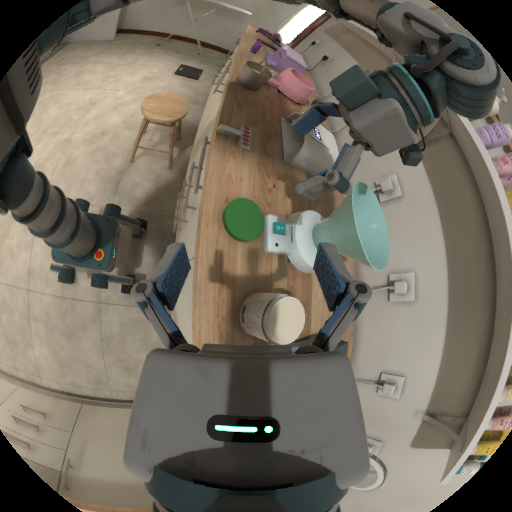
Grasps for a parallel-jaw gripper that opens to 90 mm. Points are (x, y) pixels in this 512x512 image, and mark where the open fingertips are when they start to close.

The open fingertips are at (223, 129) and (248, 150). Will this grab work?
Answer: No

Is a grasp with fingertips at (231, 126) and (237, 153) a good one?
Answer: Yes

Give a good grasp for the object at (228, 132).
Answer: [[232, 125], [256, 137]]

